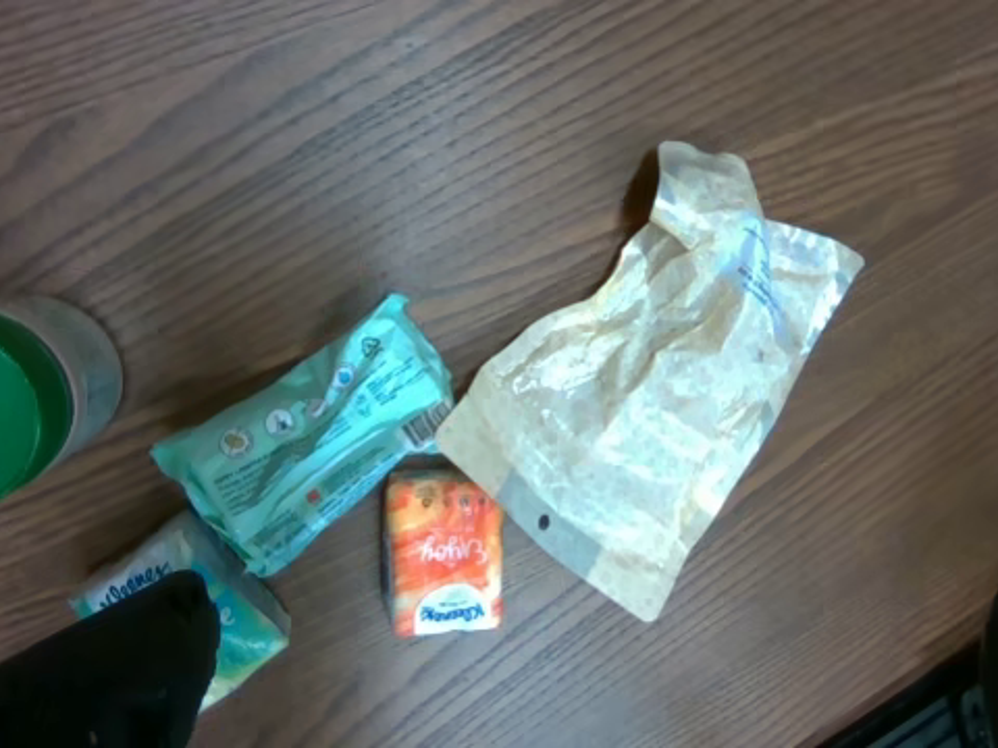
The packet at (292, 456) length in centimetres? It's about 11.8 cm long.
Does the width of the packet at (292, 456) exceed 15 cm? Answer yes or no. no
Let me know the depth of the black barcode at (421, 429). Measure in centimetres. It's roughly 30.0 cm from the lens.
